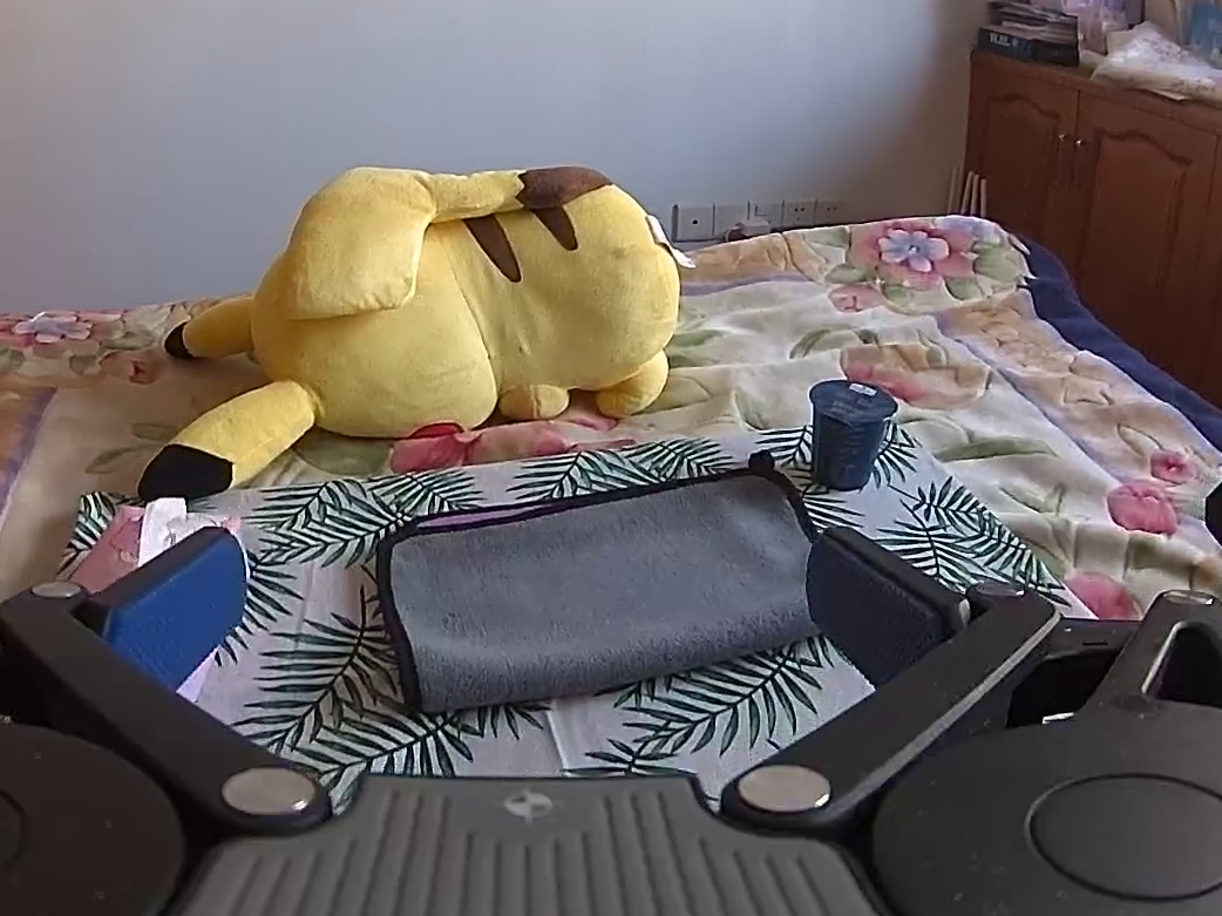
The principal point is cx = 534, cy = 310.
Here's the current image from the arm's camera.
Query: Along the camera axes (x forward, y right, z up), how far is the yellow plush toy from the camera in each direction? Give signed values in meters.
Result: (0.718, -0.096, 0.026)
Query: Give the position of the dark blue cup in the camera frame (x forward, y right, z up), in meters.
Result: (0.605, 0.233, -0.062)
